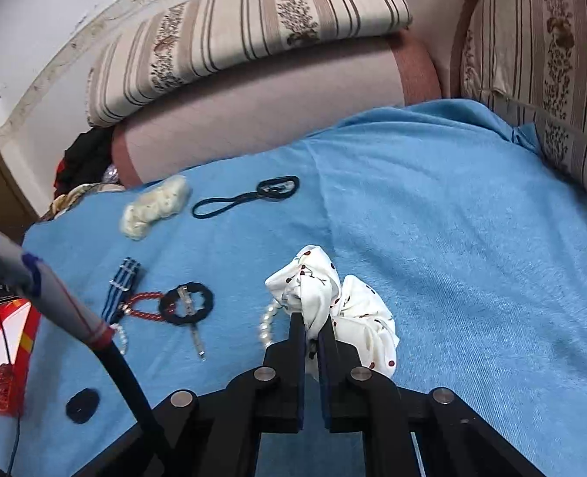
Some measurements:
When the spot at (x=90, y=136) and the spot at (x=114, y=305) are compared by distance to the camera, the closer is the spot at (x=114, y=305).
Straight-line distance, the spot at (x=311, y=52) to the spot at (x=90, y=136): 0.720 meters.
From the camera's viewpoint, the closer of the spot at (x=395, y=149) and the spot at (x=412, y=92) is the spot at (x=395, y=149).
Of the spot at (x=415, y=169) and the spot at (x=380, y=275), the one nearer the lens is the spot at (x=380, y=275).
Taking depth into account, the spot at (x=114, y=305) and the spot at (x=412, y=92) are 0.607 meters apart.
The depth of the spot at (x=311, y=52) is 0.423 meters.
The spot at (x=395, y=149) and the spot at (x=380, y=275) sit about 0.225 meters from each other.
